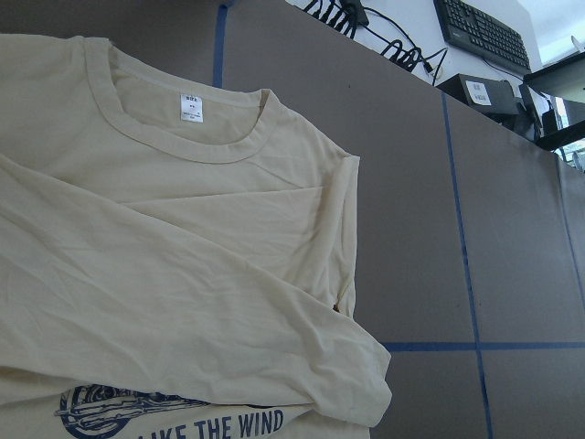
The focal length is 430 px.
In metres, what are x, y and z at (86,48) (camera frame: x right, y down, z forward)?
(-0.167, -0.140, 0.342)

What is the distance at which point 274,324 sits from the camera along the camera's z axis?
1.227ft

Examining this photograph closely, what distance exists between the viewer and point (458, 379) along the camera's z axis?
1.730 ft

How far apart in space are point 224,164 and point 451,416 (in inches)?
15.49

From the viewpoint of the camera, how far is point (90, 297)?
0.969ft

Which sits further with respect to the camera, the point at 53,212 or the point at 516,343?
the point at 516,343

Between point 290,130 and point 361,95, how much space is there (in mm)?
149

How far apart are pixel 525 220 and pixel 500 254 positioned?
135 millimetres

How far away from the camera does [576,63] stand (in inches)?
31.08

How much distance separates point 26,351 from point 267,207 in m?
0.226

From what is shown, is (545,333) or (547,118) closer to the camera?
(545,333)

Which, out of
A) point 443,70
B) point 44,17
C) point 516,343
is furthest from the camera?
point 443,70

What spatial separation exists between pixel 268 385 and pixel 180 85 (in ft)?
0.908

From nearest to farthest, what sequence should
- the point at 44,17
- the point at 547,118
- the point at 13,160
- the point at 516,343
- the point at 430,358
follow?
the point at 13,160 → the point at 44,17 → the point at 430,358 → the point at 516,343 → the point at 547,118

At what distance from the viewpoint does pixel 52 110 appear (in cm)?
31.6

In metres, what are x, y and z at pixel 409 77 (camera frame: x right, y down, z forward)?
(0.175, -0.218, 0.642)

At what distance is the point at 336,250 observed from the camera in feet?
1.475

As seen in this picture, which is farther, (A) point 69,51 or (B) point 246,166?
(B) point 246,166

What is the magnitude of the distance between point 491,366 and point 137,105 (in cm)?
54.4

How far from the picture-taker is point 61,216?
299 mm

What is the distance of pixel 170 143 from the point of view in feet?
1.208

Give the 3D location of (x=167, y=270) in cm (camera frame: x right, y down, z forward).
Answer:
(-9.8, 3.8, 33.4)

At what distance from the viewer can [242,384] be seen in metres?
0.345
